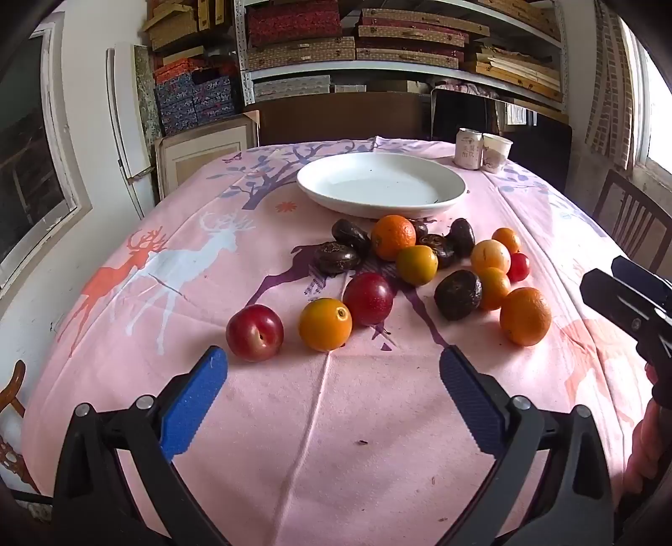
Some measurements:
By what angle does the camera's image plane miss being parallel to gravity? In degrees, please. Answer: approx. 40 degrees
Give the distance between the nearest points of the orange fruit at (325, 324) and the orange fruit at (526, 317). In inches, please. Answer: approx. 4.5 in
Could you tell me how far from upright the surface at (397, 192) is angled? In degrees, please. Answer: approx. 89 degrees
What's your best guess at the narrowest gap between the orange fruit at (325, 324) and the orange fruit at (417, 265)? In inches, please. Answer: approx. 2.7 in
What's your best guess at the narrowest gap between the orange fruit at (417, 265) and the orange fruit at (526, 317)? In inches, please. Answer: approx. 2.6 in
